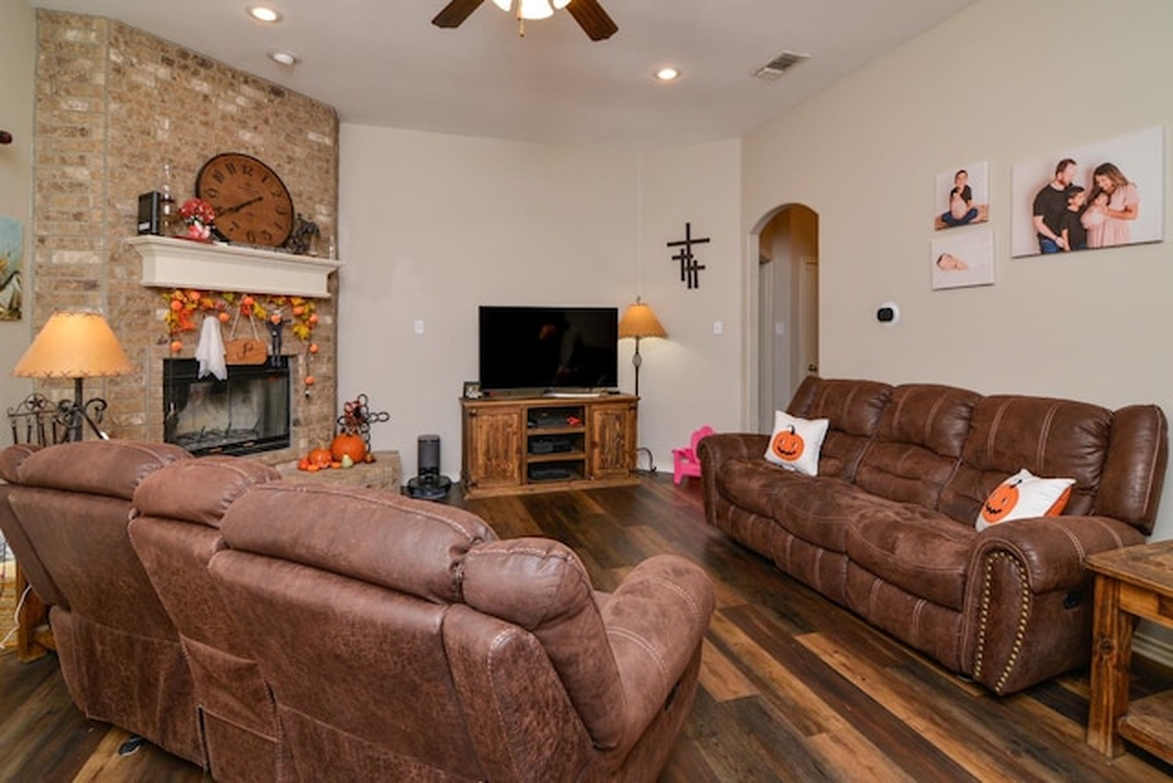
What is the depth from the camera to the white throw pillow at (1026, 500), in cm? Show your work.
Opposite edges: (982, 504), (1075, 485)
Physical size across the line of sight ≈ 36.5 cm
Apparent size = √((1075 - 982)² + (504 - 485)²) = 95 px
Focal length ≈ 600 px
Distance = focal length · physical size / apparent size = 600 · 36.5 / 95 = 230.5 cm
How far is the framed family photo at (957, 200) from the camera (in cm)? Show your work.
Opposite edges: (962, 166), (961, 227)
Physical size across the line of sight ≈ 32.3 cm
Apparent size = √((962 - 961)² + (227 - 166)²) = 61 px
Distance = focal length · physical size / apparent size = 600 · 32.3 / 61 = 317.7 cm
